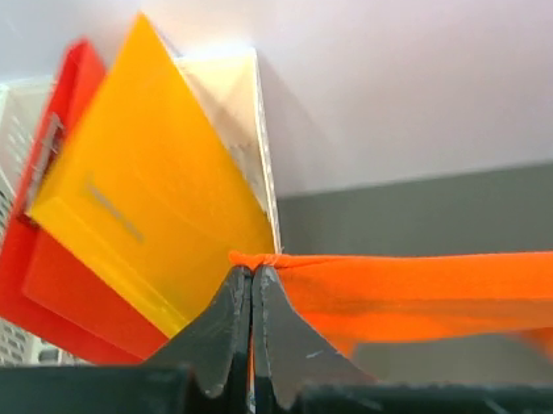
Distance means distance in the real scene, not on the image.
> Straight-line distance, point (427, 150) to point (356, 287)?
around 532 mm
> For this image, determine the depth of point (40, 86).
around 482 mm
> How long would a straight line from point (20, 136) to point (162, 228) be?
around 227 mm
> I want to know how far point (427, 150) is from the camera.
around 660 mm
